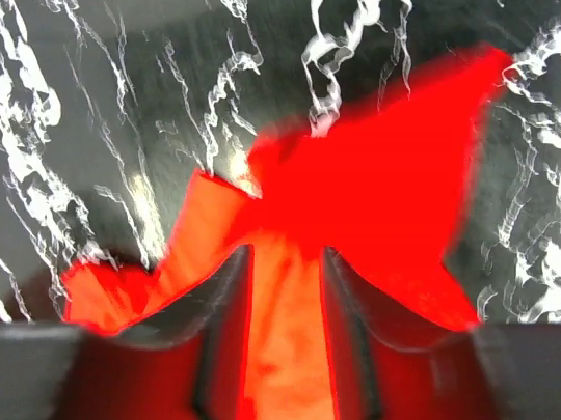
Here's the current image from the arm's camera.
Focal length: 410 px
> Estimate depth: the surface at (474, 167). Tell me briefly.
The range from the camera to the surface at (474, 167) is 0.225 metres.
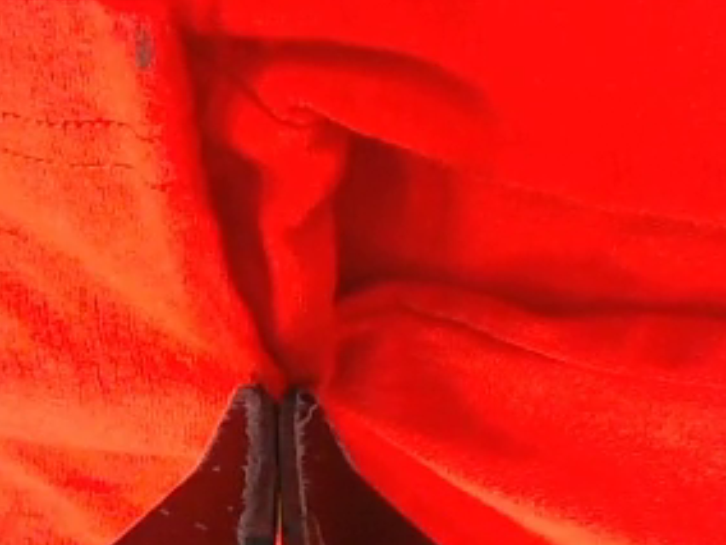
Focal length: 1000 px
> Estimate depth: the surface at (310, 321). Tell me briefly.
The range from the camera to the surface at (310, 321) is 0.144 metres.
